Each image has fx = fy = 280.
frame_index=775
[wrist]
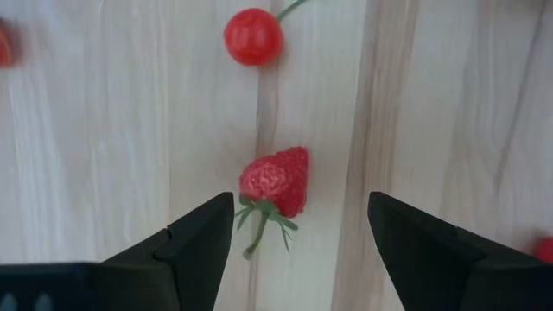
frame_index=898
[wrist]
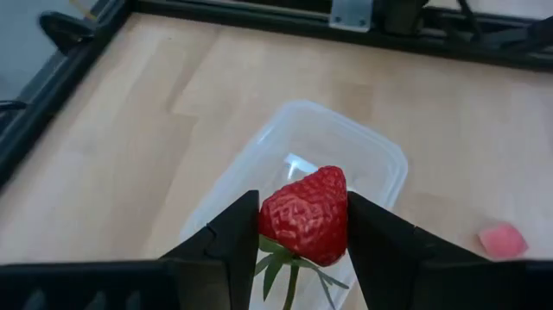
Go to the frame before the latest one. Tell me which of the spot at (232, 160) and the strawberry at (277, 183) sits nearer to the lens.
The strawberry at (277, 183)
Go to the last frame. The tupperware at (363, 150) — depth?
25.3 centimetres
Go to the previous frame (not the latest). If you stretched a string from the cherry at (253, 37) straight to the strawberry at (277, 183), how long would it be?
6.1 centimetres
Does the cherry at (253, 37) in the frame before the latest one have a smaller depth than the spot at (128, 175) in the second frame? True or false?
True
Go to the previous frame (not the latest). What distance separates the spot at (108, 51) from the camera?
14.3 centimetres
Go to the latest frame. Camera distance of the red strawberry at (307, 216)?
8.7 centimetres
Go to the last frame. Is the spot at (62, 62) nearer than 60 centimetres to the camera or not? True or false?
True
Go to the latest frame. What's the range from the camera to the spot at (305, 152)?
28.8 centimetres
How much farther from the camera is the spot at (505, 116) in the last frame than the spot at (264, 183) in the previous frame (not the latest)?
19.3 centimetres
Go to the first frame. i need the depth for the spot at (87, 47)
14.4 centimetres
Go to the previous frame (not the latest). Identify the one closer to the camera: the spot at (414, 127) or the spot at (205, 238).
The spot at (205, 238)
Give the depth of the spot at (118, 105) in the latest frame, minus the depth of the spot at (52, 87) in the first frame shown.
17.4 centimetres
